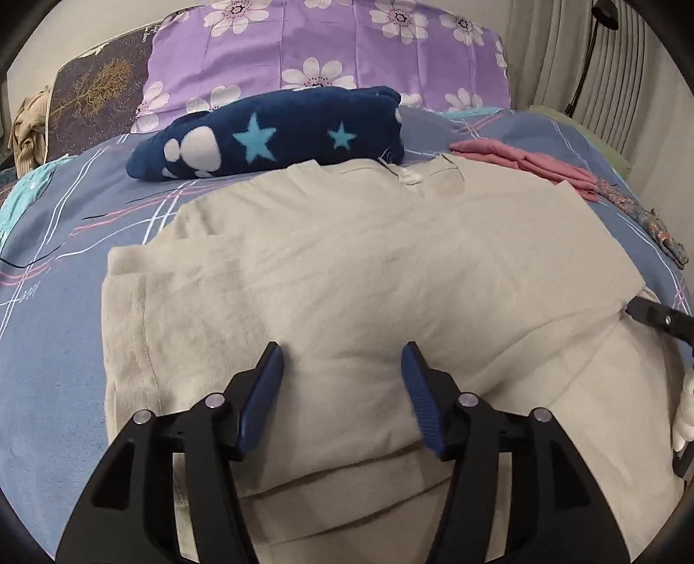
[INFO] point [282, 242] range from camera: 15.2 cm
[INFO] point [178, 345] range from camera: 10.6 cm
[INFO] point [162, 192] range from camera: 23.1 cm
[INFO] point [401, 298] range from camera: 13.0 cm
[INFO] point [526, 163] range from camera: 26.4 cm
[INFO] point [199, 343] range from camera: 10.8 cm
